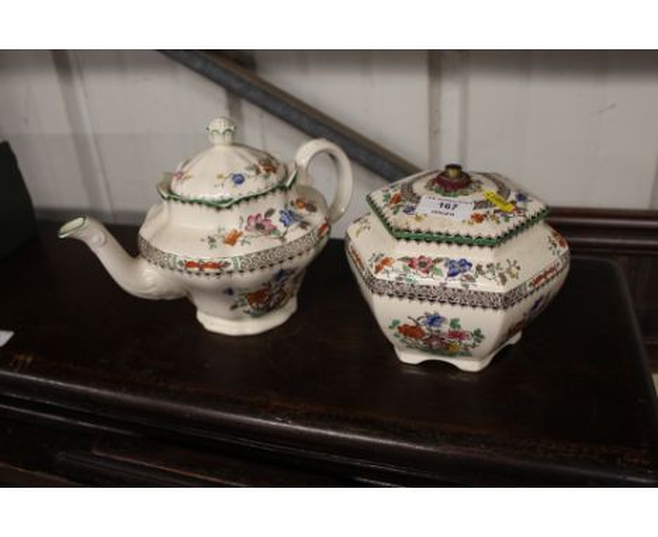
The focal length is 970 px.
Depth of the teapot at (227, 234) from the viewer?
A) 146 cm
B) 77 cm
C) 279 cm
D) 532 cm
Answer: B)
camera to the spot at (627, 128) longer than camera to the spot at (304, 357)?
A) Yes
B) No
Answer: A)
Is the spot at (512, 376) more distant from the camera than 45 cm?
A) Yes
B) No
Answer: A)
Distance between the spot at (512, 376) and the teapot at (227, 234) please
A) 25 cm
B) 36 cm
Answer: A)
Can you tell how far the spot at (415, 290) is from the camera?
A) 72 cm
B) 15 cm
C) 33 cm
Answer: A)
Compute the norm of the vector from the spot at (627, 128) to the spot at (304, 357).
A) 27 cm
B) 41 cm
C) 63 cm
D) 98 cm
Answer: B)
